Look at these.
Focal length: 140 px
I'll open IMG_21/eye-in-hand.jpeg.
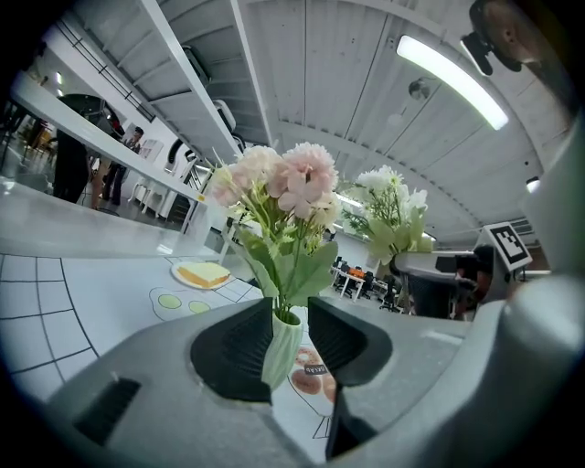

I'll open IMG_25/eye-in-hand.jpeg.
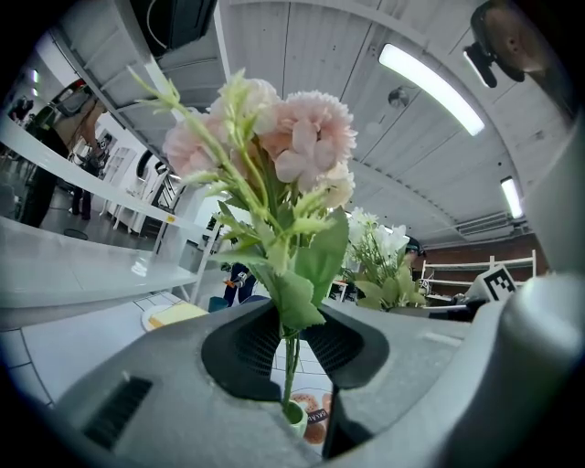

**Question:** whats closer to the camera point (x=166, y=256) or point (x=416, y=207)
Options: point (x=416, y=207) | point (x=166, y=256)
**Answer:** point (x=166, y=256)

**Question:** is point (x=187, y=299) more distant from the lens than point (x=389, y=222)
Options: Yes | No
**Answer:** No

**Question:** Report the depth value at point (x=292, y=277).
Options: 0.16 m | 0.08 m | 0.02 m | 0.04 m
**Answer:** 0.08 m

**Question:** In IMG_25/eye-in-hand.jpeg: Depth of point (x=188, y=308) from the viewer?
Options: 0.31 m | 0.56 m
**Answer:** 0.31 m

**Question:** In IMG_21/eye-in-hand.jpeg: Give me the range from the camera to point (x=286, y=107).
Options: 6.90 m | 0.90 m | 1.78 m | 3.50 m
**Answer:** 1.78 m

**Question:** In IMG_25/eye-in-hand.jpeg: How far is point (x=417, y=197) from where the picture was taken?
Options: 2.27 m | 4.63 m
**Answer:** 2.27 m

